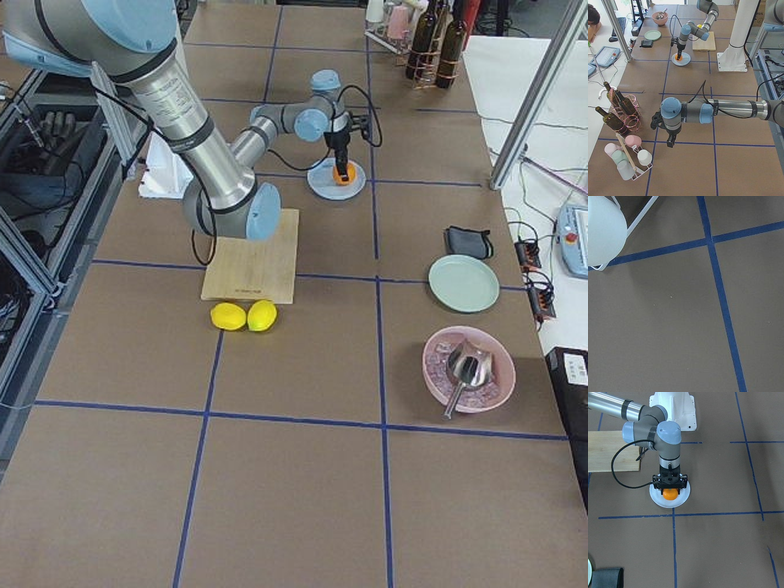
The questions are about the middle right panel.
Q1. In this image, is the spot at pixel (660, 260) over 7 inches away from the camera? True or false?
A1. True.

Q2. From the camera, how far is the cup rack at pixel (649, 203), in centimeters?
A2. It's 36.3 centimeters away.

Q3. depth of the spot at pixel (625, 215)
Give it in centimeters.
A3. About 36.6 centimeters.

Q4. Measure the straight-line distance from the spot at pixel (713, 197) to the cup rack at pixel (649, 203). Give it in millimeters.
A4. Approximately 86 millimeters.

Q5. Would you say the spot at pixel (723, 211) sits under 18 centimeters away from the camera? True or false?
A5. False.

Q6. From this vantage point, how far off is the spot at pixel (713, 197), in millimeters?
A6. Maybe 362 millimeters.

